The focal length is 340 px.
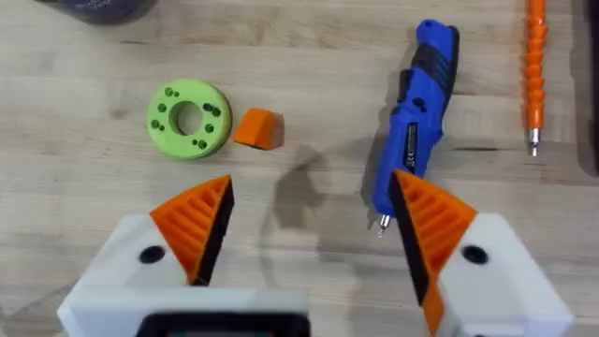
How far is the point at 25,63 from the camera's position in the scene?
0.405 metres

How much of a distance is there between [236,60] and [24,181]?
11.33 inches

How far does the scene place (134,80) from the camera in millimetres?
397

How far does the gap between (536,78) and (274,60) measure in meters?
0.279

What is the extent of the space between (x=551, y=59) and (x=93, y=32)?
0.516 meters

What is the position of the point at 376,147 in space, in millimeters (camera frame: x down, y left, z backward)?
(-18, -81, -378)

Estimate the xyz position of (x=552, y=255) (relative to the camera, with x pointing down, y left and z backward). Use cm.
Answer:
(9.7, -26.5, -36.5)

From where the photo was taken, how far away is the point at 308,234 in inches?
15.03

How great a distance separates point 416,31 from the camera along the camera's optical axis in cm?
35.9

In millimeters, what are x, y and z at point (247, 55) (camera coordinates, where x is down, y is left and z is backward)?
(-123, 63, -389)

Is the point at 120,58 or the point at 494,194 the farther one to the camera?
the point at 120,58

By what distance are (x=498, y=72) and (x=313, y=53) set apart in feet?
0.664

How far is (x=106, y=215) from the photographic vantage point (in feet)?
1.301

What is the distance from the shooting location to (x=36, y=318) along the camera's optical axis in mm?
401

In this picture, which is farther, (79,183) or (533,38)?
(79,183)

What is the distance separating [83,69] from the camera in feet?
1.315

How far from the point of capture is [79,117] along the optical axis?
400 millimetres

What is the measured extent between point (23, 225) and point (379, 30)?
18.46 inches

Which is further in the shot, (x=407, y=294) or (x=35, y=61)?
(x=35, y=61)

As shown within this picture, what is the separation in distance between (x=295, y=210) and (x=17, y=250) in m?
0.332

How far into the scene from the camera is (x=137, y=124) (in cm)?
39.6
